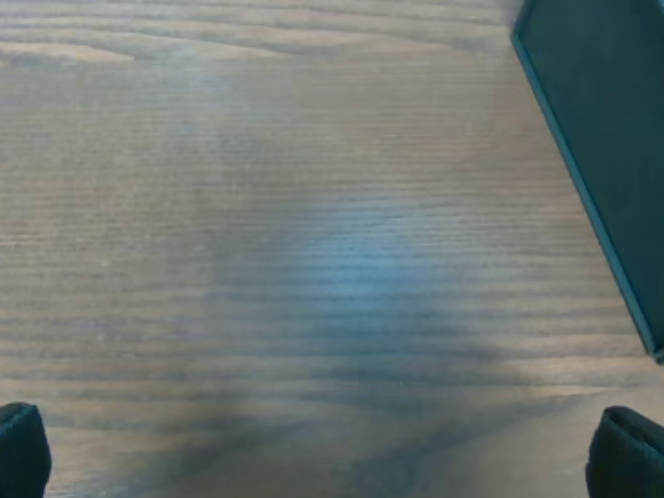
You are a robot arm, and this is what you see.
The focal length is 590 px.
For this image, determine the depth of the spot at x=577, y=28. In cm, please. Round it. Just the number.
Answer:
25
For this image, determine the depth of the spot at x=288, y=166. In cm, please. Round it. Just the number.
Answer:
25
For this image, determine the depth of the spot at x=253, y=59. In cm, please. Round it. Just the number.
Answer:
29
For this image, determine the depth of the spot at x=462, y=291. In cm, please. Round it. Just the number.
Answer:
23
